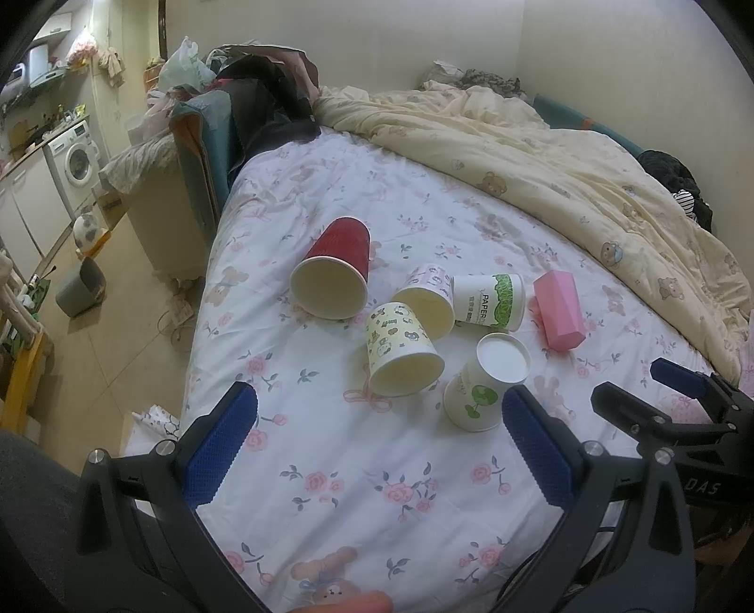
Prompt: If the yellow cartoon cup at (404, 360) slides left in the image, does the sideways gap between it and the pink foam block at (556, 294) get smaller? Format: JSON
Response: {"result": "no"}

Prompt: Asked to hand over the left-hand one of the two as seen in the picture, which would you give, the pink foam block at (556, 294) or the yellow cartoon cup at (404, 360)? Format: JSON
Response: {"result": "the yellow cartoon cup"}

